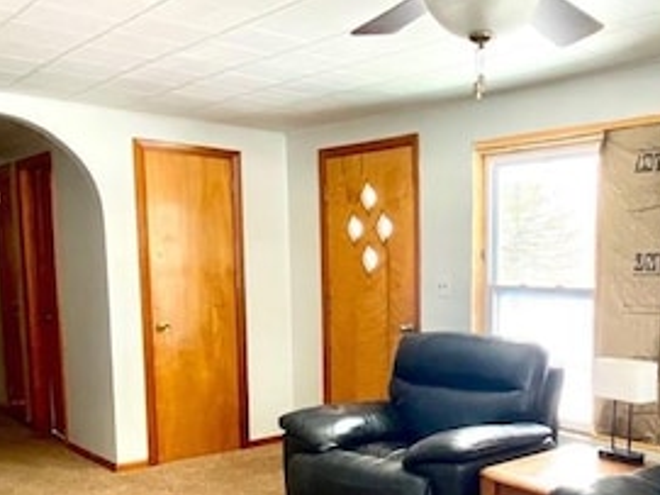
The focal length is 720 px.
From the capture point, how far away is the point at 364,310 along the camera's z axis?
5.07m

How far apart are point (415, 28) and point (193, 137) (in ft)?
8.69

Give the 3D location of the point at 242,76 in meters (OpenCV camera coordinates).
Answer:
(-0.40, -0.87, 4.02)

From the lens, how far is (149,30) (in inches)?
130

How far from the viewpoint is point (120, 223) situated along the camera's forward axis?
505 centimetres

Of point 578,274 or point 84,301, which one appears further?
point 84,301

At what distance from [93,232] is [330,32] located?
263 centimetres

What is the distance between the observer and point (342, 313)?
17.2 feet

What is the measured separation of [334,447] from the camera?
3.49 meters

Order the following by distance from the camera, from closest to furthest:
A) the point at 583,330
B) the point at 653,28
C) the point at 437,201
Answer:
the point at 653,28, the point at 583,330, the point at 437,201

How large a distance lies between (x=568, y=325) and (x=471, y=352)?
616 millimetres

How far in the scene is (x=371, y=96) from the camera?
434cm

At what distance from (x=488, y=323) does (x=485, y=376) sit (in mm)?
728

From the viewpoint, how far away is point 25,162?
6.28 metres

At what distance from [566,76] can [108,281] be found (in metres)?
3.12

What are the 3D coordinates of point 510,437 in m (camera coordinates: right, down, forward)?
(0.80, 0.85, 3.06)

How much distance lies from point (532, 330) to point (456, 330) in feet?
1.70

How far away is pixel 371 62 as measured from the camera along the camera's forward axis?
357 cm

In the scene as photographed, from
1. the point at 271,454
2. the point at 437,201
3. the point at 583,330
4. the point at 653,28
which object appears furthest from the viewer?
the point at 271,454

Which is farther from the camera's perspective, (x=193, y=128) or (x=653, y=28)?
(x=193, y=128)

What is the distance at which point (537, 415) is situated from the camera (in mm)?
3344

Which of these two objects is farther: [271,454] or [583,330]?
[271,454]

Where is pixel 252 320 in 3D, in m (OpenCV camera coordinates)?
(-0.52, 0.56, 5.59)
